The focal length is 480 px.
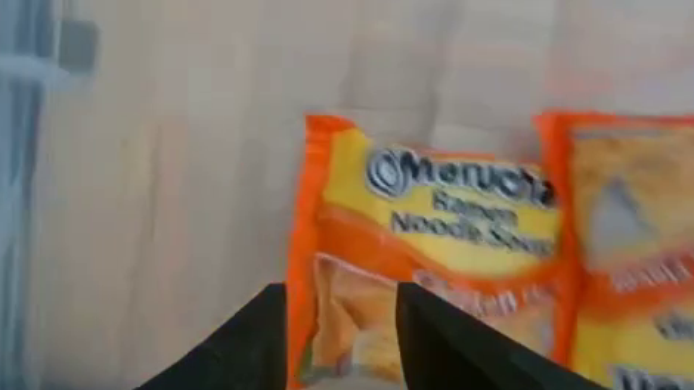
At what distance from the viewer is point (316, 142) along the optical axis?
214mm

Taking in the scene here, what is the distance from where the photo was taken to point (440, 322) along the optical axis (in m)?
0.085

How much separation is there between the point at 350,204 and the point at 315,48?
80mm

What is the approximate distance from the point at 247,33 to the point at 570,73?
150 millimetres

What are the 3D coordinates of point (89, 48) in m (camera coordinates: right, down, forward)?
(-0.131, -0.075, 0.235)

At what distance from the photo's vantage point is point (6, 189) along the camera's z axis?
232 millimetres

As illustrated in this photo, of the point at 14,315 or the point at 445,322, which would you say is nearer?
the point at 445,322

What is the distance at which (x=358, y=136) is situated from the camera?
0.699 ft

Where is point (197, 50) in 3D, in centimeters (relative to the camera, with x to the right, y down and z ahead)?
(-7.4, -7.1, 23.3)

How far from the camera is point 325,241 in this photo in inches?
8.07

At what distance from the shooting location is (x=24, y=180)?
0.233 meters

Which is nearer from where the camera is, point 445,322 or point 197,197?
point 445,322

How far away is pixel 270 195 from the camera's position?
229 millimetres

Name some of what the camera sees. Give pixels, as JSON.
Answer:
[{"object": "orange packet", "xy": [424, 231]}]

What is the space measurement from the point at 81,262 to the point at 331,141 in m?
0.141

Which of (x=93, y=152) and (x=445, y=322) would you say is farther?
(x=93, y=152)

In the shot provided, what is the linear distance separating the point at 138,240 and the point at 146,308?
0.034 metres

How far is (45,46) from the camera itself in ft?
0.776
